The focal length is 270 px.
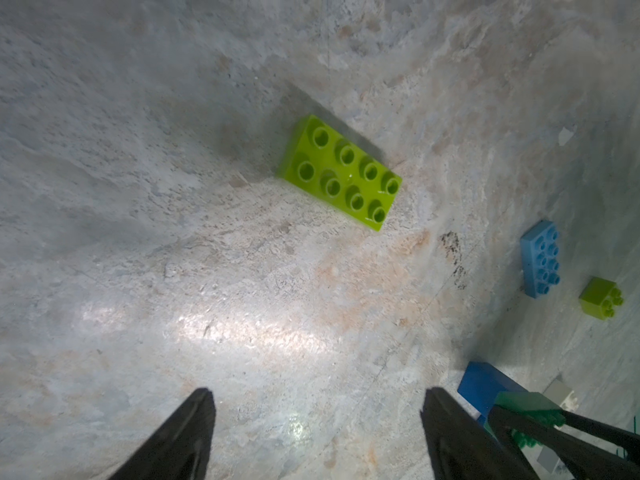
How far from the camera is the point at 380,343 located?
207mm

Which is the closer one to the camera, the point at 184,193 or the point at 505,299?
the point at 184,193

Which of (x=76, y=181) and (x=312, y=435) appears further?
(x=312, y=435)

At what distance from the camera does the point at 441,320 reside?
228mm

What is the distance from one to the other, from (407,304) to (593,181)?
0.763 feet

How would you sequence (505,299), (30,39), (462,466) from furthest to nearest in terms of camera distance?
(505,299)
(30,39)
(462,466)

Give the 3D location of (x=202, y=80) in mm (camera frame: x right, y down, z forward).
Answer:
(-54, -68, 124)

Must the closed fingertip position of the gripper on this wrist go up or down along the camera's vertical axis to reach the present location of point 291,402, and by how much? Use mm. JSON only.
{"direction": "down", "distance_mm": 55}

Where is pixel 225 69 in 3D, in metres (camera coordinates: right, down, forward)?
(-0.044, -0.074, 0.127)

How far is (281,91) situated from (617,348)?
0.569 m

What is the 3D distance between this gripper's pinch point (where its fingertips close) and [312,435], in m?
0.140

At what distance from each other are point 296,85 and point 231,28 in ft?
0.119

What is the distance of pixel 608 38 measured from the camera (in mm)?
223

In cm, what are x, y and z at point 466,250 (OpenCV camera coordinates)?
(11.9, 0.8, 21.9)

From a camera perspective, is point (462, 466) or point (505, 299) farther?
point (505, 299)

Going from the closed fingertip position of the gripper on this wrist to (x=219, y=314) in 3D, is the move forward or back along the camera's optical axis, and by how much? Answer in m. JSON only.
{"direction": "forward", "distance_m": 0.059}

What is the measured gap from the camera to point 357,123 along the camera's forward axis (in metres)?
0.159

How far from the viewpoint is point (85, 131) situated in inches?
4.45

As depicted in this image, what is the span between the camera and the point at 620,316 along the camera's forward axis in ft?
1.214

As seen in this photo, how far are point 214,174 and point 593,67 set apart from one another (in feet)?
1.014

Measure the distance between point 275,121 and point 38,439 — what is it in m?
0.193

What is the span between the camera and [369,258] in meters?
0.184

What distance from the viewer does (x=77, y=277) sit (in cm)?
12.4

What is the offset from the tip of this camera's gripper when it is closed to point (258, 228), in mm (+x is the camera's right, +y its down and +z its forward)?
(-34, -58, 56)

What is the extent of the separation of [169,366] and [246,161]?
0.115 m

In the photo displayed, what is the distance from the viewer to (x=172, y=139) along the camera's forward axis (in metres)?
0.125

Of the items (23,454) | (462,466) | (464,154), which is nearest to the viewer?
(462,466)
